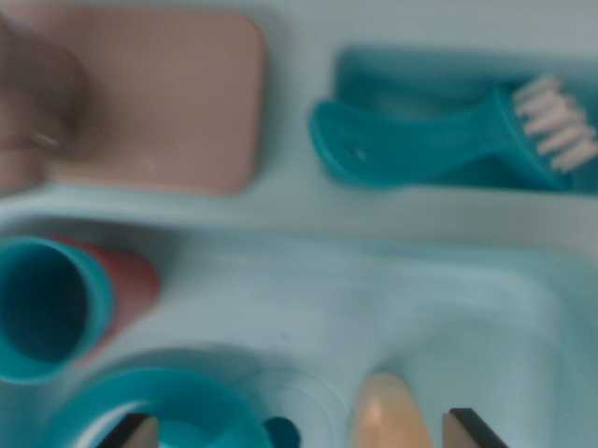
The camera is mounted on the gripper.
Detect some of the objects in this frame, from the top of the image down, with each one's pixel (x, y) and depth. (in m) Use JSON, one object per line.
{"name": "brown faucet", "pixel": [43, 88], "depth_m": 0.133}
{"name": "orange plastic object", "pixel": [174, 102], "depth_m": 0.150}
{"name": "teal scrub brush", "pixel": [540, 133], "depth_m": 0.172}
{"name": "orange plastic object", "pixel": [135, 282], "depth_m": 0.198}
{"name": "teal and red cup", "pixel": [62, 301], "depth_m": 0.209}
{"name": "teal bowl", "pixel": [192, 410], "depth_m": 0.208}
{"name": "orange plastic object", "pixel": [388, 415], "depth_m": 0.174}

